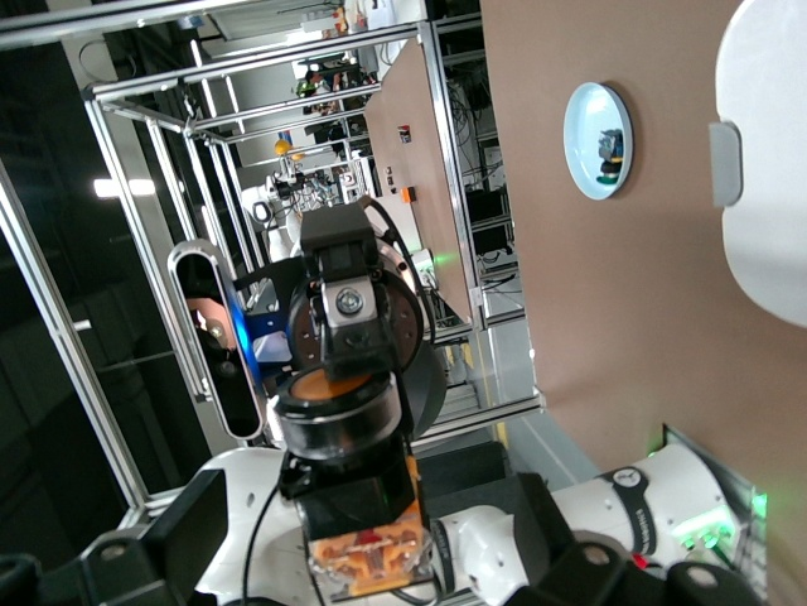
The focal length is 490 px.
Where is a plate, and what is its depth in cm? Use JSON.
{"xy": [598, 133], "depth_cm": 79.4}
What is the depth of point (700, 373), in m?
0.70
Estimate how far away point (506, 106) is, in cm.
116.2
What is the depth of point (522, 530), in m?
0.14
